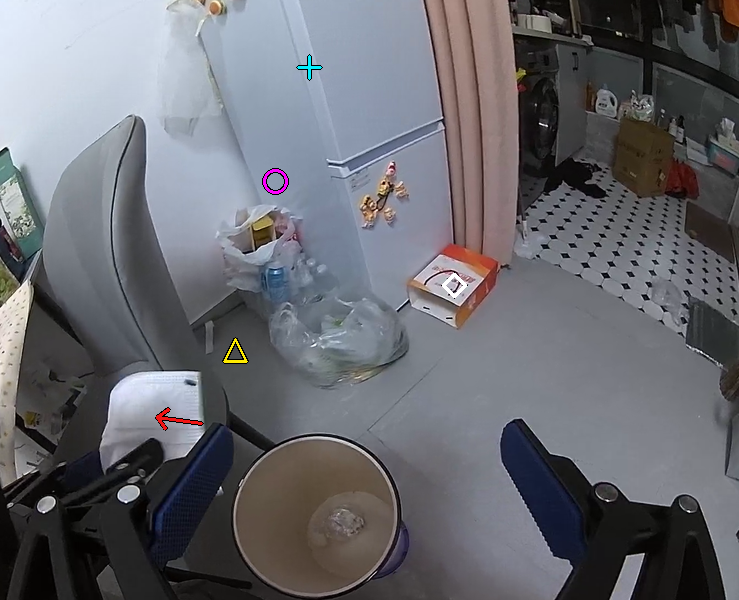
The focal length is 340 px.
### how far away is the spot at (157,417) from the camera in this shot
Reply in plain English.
7 inches or so.

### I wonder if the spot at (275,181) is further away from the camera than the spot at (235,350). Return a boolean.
false

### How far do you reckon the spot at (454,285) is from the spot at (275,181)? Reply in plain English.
~26 inches

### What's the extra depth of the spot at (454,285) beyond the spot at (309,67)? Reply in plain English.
Just about 19 inches.

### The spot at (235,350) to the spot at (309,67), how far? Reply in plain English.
About 39 inches apart.

